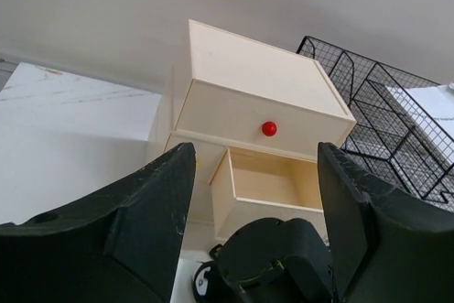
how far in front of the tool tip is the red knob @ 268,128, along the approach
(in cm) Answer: ~18.4 centimetres
